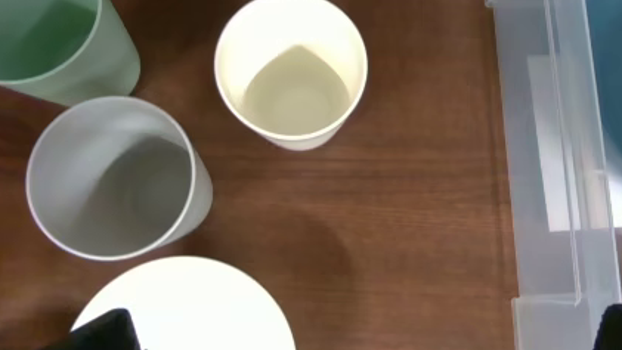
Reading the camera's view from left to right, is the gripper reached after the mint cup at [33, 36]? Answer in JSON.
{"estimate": "yes"}
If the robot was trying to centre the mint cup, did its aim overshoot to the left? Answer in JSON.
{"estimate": "no"}
